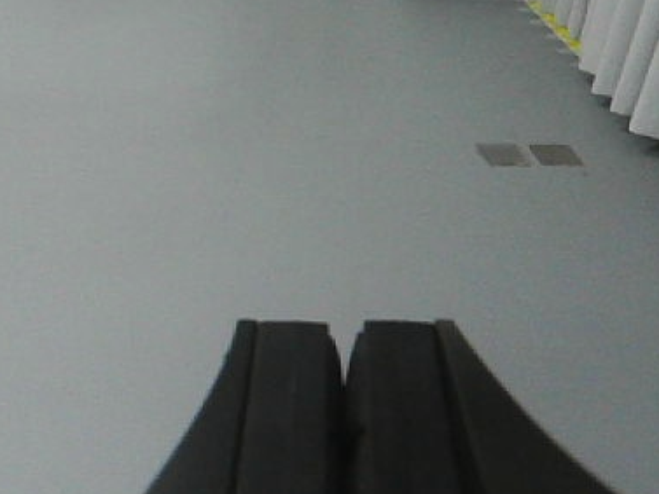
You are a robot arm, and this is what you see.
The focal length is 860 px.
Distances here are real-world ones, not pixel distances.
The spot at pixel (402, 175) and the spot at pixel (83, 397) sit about 0.91 meters from each other.
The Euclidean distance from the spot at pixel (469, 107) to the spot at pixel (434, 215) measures 0.57 meters.
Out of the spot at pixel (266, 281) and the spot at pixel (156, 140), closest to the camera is the spot at pixel (266, 281).
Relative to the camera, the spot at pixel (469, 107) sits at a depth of 2.30 meters.
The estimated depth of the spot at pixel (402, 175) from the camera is 1.98 meters.
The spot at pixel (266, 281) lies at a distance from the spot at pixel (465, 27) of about 1.56 meters.
